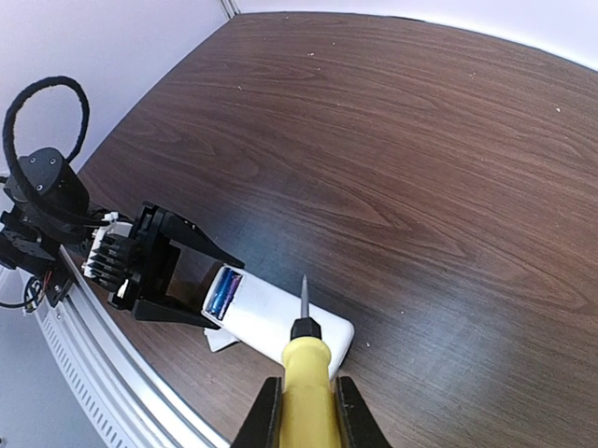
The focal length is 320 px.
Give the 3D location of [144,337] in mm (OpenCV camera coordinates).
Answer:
(-189, 136, 326)

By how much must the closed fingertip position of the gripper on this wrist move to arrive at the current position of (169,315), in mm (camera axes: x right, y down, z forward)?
(-116, 26, 155)

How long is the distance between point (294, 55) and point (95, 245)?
19.06 inches

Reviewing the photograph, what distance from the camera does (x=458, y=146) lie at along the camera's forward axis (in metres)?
0.338

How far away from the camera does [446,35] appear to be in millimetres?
453

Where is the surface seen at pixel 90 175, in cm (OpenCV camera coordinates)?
(-42.9, -9.3, 53.4)

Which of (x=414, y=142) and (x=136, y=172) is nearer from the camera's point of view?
(x=414, y=142)

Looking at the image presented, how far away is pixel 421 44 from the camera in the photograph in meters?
0.455

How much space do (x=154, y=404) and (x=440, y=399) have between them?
0.949 feet

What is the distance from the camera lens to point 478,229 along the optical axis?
0.937ft

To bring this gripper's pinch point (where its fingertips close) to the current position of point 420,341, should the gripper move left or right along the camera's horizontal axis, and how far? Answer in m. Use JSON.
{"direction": "right", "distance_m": 0.101}

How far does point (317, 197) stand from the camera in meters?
0.356

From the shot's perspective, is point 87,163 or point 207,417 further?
point 87,163

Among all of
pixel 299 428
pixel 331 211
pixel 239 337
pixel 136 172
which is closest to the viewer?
pixel 299 428

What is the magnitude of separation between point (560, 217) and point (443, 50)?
1.077ft

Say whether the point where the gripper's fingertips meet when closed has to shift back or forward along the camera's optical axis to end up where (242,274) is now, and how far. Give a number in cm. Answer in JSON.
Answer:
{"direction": "forward", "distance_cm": 17.5}

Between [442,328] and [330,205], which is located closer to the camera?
[442,328]

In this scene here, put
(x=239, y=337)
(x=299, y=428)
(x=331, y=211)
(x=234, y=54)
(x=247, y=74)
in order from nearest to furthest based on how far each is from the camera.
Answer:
(x=299, y=428) → (x=239, y=337) → (x=331, y=211) → (x=247, y=74) → (x=234, y=54)

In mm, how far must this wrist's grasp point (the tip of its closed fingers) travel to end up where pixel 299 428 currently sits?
29

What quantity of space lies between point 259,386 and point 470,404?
0.192 meters

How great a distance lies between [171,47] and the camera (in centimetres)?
67.0

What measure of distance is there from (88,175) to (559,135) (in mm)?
803

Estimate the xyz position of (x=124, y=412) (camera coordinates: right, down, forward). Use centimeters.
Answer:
(-20.8, 22.1, 28.2)

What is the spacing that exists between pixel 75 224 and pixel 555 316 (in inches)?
17.56

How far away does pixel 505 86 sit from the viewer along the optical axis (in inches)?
14.35

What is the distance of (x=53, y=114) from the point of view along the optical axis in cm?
49.9

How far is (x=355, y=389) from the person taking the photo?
81 millimetres
